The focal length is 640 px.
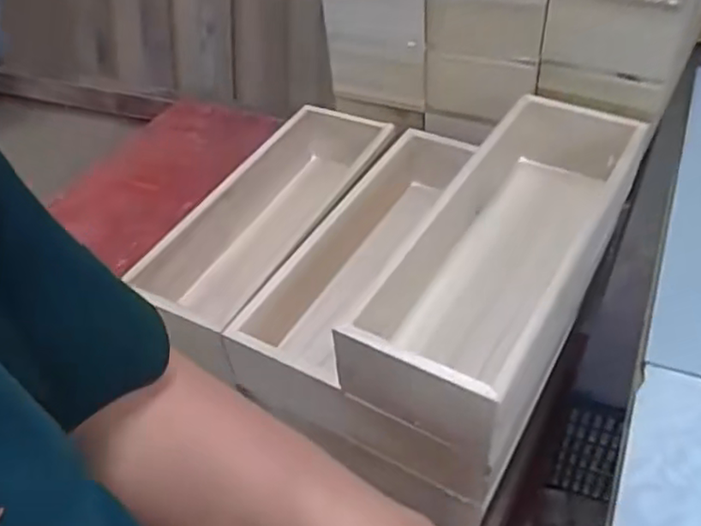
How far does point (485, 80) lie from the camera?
590mm

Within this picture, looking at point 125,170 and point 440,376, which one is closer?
point 440,376

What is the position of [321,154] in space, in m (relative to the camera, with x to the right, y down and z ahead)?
(-0.030, -0.115, 0.680)

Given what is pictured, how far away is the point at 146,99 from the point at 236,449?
2.008 m

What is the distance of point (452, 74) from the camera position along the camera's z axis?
60.0 centimetres

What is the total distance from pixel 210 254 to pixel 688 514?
1.385 ft

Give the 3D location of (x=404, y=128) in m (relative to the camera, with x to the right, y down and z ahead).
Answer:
(0.054, -0.133, 0.633)

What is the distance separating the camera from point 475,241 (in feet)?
1.604

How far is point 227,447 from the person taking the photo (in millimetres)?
279

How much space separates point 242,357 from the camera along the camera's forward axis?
17.79 inches

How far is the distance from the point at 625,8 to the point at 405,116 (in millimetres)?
227

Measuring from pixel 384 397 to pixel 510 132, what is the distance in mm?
269

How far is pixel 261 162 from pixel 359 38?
6.03 inches

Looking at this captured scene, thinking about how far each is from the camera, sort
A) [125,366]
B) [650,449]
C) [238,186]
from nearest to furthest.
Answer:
[125,366] → [650,449] → [238,186]

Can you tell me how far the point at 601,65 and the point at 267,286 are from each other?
33.3cm

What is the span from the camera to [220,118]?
1194mm

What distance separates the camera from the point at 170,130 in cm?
114.7

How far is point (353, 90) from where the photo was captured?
0.667m

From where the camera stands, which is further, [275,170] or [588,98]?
[275,170]

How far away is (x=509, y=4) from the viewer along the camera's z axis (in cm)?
53.0

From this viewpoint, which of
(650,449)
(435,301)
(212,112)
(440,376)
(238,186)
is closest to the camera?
(440,376)

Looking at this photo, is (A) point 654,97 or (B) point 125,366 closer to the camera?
(B) point 125,366

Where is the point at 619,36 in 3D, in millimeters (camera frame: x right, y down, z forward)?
(215, -182, 515)
